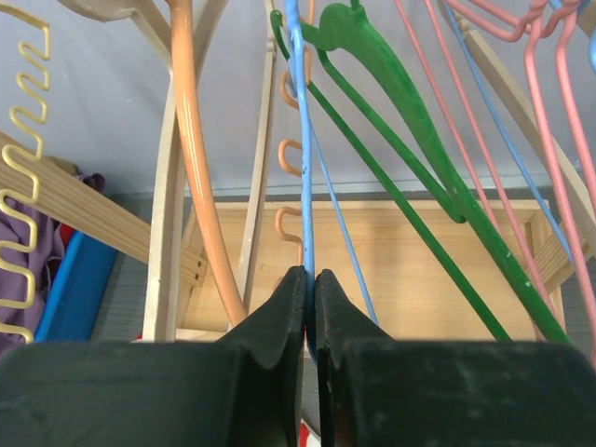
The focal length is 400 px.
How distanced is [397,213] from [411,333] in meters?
0.184

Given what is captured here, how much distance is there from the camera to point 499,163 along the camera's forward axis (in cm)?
62.1

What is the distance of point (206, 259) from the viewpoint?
716mm

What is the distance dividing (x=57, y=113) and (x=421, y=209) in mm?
605

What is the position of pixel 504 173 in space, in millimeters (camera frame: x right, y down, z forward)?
(335, -81, 636)

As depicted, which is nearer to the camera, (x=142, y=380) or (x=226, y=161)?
(x=142, y=380)

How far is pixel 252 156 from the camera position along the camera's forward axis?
2.310 ft

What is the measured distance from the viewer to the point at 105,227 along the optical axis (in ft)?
1.629

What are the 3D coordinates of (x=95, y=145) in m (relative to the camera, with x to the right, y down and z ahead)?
(-0.363, -0.140, 0.740)

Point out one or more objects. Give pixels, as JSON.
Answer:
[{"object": "crowding green hanger", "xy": [398, 103]}, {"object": "thin blue hanger", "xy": [306, 140]}]

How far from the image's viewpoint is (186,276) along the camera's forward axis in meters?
0.666

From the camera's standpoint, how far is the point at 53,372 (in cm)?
3.3

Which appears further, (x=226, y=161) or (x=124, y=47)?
(x=226, y=161)

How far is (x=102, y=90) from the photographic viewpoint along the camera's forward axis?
24.04 inches

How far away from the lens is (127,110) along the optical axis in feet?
2.109

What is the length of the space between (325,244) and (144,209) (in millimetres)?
395

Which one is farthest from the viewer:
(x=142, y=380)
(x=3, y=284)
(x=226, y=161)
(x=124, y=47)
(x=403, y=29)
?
(x=226, y=161)
